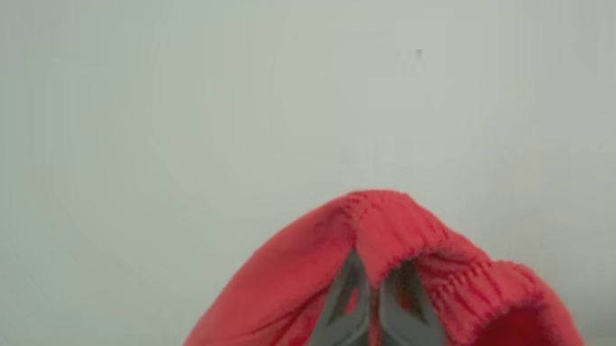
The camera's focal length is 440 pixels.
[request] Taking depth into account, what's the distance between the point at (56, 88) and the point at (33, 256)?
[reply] ~19.8 centimeters.
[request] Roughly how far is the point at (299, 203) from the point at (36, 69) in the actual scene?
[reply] ~27.3 centimeters.
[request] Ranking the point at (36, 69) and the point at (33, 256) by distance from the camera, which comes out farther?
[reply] The point at (33, 256).
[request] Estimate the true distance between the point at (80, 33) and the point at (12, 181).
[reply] ~18.0 centimeters.
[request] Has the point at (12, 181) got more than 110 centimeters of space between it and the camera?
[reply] No.
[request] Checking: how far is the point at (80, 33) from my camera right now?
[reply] ~42.7 centimeters.
